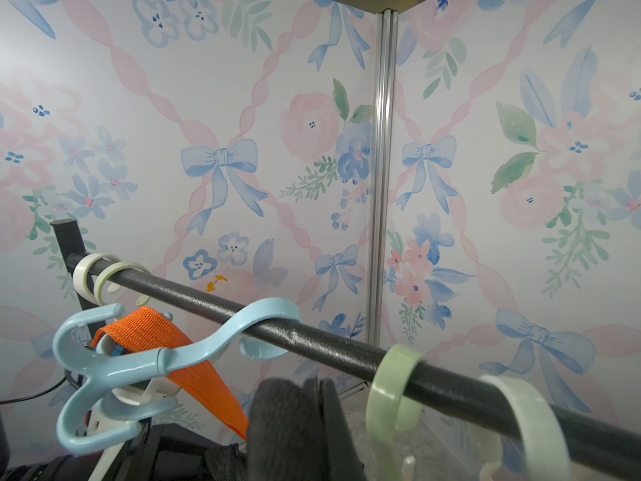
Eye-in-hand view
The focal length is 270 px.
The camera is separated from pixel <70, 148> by 426 mm.
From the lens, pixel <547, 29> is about 398 mm away.
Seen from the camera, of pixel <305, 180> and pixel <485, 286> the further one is pixel <305, 180>.
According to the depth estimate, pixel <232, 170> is 544 mm from the camera.
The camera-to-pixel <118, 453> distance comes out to 192 mm.
